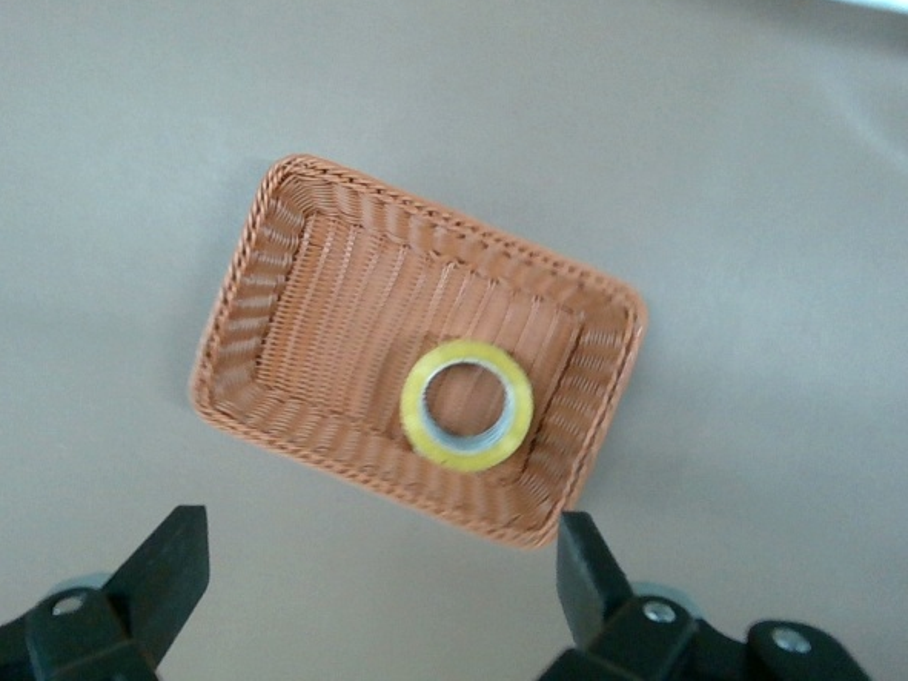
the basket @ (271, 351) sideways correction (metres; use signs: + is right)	-0.133
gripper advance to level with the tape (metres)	0.401
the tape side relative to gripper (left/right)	right
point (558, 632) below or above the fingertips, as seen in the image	below
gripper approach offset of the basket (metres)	0.403
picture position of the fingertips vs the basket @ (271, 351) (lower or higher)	lower
